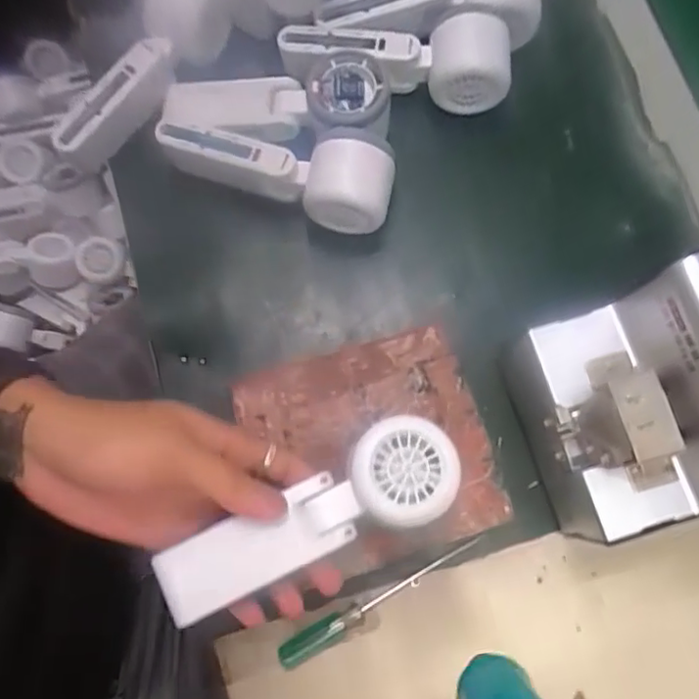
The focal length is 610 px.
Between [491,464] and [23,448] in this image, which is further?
[491,464]

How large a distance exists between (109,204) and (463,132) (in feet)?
1.442

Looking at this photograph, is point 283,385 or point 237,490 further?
point 283,385

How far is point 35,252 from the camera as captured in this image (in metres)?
0.707

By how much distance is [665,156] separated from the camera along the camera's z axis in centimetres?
44.6

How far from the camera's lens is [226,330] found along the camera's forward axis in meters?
0.431

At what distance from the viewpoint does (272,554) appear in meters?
0.314

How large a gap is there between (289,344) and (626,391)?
0.708 ft

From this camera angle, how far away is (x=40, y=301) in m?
0.741

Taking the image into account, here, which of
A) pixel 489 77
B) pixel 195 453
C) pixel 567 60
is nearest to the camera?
pixel 195 453

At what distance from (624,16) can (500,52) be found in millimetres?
219

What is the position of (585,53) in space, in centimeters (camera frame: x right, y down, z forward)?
(17.2, -21.5, 44.2)

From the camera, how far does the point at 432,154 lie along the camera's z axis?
0.486 m

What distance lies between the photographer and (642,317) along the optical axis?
341 mm

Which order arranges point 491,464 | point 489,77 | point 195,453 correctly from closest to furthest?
point 195,453 < point 491,464 < point 489,77

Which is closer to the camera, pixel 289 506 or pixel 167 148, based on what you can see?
pixel 289 506

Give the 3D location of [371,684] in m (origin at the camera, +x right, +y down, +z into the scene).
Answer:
(0.014, 0.207, 0.376)

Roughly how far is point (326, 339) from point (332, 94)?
16.3 cm

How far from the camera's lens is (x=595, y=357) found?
0.339 metres

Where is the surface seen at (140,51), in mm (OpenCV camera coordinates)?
(-140, -200, 408)

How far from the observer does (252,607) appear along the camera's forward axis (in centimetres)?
33.0

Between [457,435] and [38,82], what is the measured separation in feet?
2.267

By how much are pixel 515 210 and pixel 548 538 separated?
27.2cm
